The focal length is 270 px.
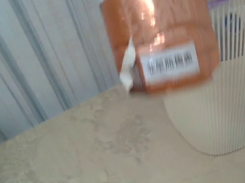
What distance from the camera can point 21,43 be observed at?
2.167ft

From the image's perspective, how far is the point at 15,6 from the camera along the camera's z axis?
0.63m

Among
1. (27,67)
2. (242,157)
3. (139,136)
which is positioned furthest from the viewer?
(27,67)

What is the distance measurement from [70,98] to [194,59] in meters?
0.65

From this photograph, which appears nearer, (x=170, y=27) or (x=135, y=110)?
(x=170, y=27)

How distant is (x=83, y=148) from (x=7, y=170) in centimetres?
16.5

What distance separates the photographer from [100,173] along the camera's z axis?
0.49 metres

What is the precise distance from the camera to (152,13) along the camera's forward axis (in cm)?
15.0

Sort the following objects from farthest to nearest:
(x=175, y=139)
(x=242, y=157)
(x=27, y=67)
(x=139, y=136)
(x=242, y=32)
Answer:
1. (x=27, y=67)
2. (x=139, y=136)
3. (x=175, y=139)
4. (x=242, y=157)
5. (x=242, y=32)

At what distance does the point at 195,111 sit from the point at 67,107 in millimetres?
455

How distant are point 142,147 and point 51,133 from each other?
238 mm

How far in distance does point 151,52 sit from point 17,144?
1.868 feet

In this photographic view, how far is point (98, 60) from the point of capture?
0.77 m

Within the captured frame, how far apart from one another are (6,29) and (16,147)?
0.27 m

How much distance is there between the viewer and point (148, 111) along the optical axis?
60.8 centimetres

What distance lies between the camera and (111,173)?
48.6 cm

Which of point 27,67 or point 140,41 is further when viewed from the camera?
point 27,67

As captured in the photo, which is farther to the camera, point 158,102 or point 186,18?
point 158,102

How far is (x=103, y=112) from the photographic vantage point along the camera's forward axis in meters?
0.65

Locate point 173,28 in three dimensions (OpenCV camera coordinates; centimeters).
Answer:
(2.9, -3.5, 14.9)

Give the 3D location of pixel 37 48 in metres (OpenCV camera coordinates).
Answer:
(-0.205, -0.104, 0.680)

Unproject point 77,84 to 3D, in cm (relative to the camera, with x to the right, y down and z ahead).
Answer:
(-12.4, -1.9, 76.5)

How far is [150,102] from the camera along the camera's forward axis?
63.3 cm
